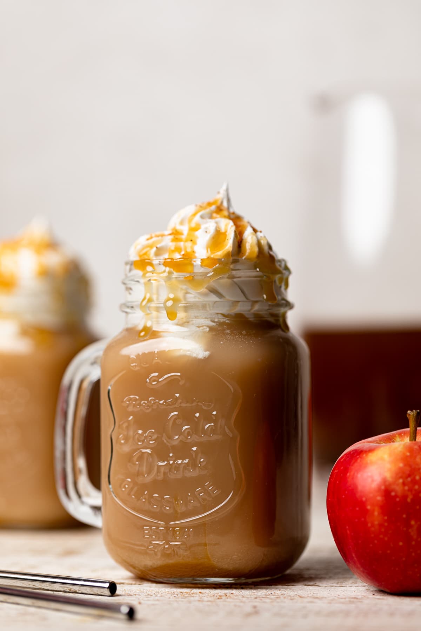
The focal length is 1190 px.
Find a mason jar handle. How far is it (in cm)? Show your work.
Location: (74, 437)
Opposite edges: (75, 518), (78, 353)
Size in pixels = √((78 - 75)² + (518 - 353)²) = 165 px
Physical size ≈ 7.3 cm
Distance from the camera = focal length × physical size / size in pixels = 1190 × 7.3 / 165 = 52.6 cm
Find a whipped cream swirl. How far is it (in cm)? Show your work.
Location: (204, 235)
Opposite edges: (134, 243), (259, 230)
Size in pixels = √((259 - 134)² + (243 - 230)²) = 126 px
Physical size ≈ 4.9 cm
Distance from the camera = focal length × physical size / size in pixels = 1190 × 4.9 / 126 = 46.3 cm
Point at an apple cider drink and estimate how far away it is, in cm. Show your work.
Location: (205, 409)
Opposite edges: (205, 204), (205, 580)
Size in pixels = 580 - 204 = 376 px
Physical size ≈ 14.4 cm
Distance from the camera = focal length × physical size / size in pixels = 1190 × 14.4 / 376 = 45.6 cm
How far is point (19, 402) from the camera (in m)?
0.588
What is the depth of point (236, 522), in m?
0.446
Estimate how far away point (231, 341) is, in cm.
45.4
